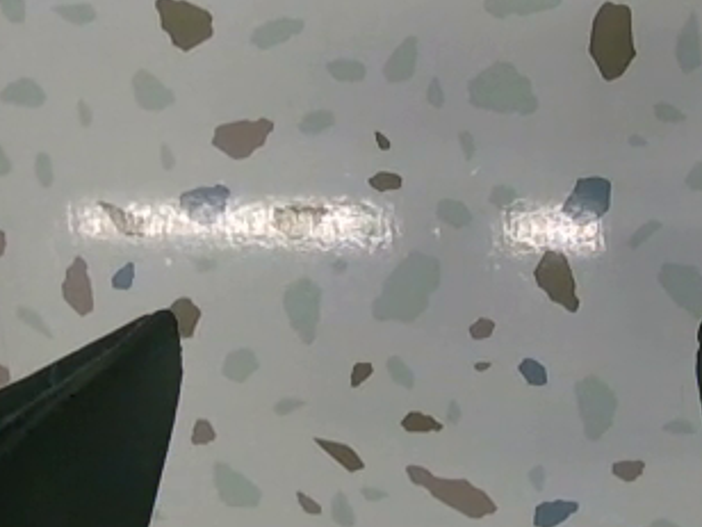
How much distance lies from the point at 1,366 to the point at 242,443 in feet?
0.314

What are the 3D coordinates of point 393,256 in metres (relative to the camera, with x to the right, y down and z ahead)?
(0.013, -0.002, 0.277)

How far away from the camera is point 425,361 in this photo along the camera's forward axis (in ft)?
0.934

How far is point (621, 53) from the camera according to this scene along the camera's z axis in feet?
0.777

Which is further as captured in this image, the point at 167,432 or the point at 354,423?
the point at 354,423

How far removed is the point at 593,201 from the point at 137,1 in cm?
15.0

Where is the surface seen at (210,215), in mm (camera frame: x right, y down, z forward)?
(-44, -16, 293)

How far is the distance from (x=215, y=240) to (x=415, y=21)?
97 mm

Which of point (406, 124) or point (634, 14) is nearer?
point (634, 14)

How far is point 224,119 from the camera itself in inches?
11.06

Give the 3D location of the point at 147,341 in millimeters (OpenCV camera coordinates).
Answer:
(-30, 11, 137)

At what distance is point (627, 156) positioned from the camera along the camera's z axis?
0.245 meters

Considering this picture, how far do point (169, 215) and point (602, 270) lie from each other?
139 millimetres

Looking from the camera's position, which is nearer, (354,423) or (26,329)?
(354,423)

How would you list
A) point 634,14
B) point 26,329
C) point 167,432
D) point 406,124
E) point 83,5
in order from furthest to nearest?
point 26,329 → point 83,5 → point 406,124 → point 634,14 → point 167,432

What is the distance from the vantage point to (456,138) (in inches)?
10.20

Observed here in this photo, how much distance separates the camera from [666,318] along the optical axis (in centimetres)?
25.5

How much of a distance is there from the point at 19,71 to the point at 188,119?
0.199 feet

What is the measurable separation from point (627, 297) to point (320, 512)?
13.2cm

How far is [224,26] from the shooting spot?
272 mm

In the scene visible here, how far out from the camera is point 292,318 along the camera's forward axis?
0.295 meters

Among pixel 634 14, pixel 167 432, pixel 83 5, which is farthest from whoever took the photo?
pixel 83 5

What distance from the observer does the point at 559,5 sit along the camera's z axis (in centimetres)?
23.8
